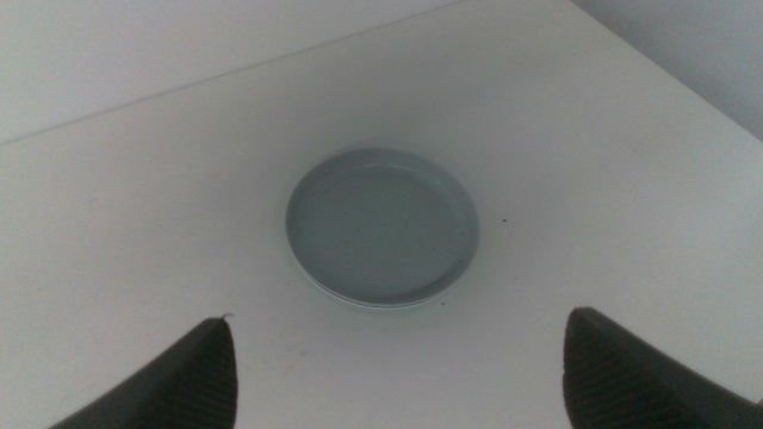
the grey bowl measured width: 186 millimeters.
